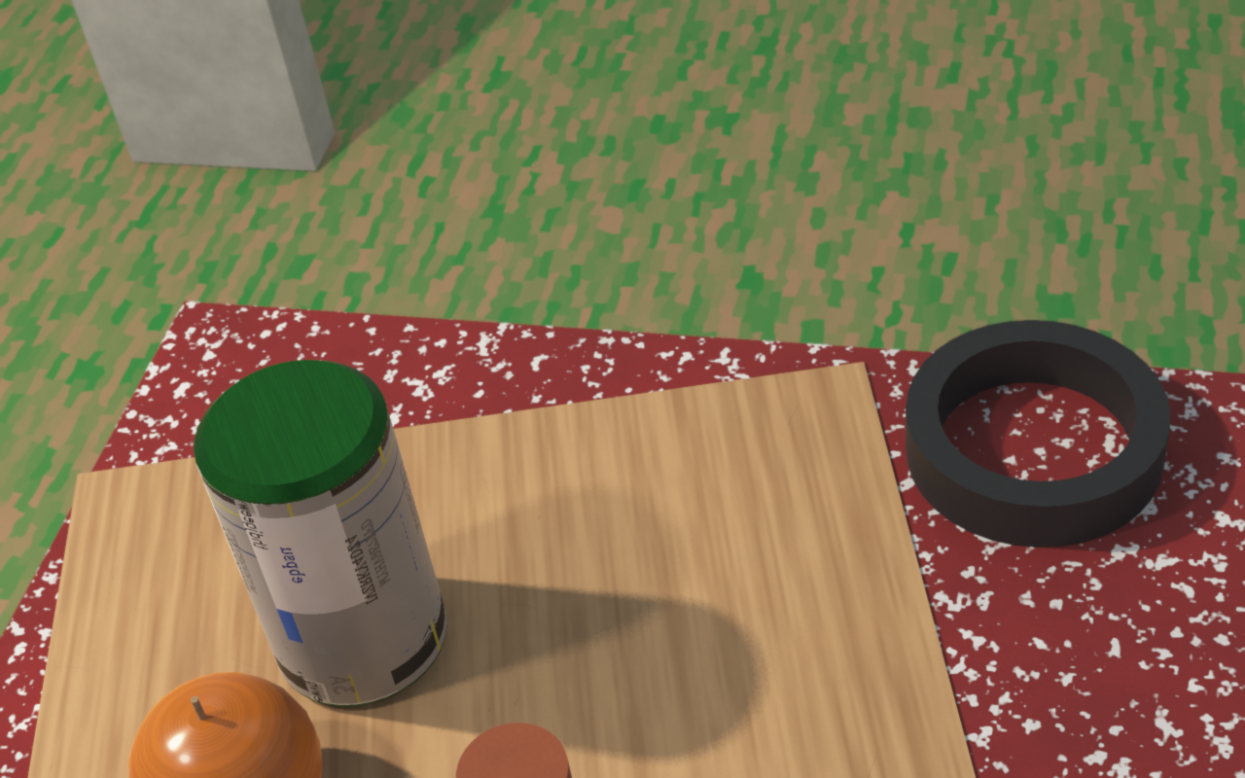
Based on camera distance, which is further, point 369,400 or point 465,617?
point 465,617

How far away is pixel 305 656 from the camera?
2.144 feet

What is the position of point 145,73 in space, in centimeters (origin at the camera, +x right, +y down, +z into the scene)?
(-61.8, -40.9, 236.9)

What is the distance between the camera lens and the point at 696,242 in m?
2.248

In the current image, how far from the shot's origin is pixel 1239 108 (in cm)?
231.7

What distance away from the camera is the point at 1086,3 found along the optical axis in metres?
2.513

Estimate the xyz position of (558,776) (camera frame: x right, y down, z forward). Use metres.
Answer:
(-0.017, 0.102, 0.479)

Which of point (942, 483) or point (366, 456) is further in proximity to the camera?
point (942, 483)

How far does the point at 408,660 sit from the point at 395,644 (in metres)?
0.013

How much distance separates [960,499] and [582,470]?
154mm

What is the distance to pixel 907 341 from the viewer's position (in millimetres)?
2087

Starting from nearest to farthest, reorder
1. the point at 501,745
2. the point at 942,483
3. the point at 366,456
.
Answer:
the point at 501,745 → the point at 366,456 → the point at 942,483

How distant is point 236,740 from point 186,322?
11.47 inches

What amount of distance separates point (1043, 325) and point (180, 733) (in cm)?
37.5

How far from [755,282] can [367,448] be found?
160.9cm

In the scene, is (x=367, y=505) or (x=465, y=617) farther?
(x=465, y=617)

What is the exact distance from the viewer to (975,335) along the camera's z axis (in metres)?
0.746

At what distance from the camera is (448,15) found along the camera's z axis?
2665 millimetres

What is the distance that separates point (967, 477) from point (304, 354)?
304 mm

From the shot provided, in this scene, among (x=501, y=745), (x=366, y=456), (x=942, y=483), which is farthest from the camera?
(x=942, y=483)

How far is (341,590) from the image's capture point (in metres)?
0.627

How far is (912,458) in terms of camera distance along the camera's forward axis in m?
0.718

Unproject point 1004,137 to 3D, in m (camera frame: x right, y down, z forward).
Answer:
(0.486, -0.320, 2.327)
